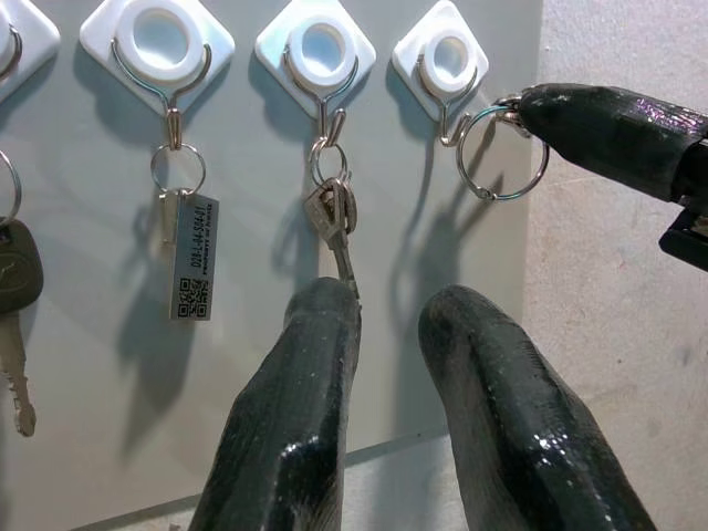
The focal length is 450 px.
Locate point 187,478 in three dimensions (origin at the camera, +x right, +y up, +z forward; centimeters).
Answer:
(-7.6, -9.5, 20.0)

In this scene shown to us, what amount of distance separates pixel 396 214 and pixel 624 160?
0.095 meters

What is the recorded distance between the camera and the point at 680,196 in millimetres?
153

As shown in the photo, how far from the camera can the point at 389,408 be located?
243 millimetres

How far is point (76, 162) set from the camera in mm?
157

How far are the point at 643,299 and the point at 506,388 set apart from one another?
31.3 centimetres

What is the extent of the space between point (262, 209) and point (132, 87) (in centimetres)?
6.3

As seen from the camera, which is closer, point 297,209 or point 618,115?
point 618,115

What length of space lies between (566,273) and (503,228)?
6.7 centimetres

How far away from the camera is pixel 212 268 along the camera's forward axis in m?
0.170

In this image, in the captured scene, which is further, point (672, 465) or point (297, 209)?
point (672, 465)

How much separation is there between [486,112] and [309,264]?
0.110 meters

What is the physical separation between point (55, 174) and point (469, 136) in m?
0.176

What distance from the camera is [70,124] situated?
0.154m

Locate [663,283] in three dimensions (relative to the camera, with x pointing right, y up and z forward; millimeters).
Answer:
(220, -13, 324)

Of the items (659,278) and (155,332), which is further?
(659,278)

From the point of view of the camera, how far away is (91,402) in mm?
176

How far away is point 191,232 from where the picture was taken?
0.163 meters

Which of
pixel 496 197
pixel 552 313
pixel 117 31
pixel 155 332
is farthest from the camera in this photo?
pixel 552 313

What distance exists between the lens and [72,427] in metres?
0.176

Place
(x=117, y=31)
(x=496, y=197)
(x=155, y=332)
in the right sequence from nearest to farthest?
(x=117, y=31) → (x=155, y=332) → (x=496, y=197)

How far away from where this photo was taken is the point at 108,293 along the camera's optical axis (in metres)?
0.169

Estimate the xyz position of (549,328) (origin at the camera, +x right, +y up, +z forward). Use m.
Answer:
(0.121, -0.040, 0.286)
